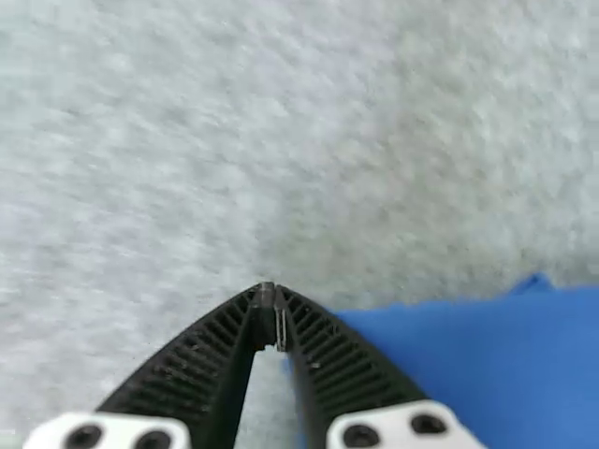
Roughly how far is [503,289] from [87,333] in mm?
155

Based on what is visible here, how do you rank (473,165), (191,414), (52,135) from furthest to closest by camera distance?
(473,165) > (52,135) > (191,414)

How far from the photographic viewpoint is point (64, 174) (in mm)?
146

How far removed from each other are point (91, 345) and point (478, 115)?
167 millimetres

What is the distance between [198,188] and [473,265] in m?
0.109

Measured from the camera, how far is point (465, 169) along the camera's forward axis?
169mm

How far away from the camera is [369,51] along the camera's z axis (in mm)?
164

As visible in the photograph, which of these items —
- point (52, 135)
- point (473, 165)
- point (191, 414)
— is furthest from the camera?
point (473, 165)

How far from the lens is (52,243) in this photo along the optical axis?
0.145 meters

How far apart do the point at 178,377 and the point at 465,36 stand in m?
0.163

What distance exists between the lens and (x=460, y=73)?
6.68 inches

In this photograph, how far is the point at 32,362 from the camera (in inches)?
5.62

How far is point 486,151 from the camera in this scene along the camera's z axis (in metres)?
0.170

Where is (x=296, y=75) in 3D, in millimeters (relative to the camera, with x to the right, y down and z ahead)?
(2, -54, 160)

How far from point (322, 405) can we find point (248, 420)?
3.24 inches

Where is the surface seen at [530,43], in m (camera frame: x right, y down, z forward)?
(0.098, -0.072, 0.175)

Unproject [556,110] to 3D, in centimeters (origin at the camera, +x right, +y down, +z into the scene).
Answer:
(10.9, -4.5, 17.5)

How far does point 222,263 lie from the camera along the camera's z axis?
153mm

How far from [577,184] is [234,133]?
0.141 m

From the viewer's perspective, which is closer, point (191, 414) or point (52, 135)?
point (191, 414)

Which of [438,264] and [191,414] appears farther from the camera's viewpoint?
[438,264]

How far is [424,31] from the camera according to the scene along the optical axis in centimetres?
16.8

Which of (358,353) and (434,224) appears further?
(434,224)
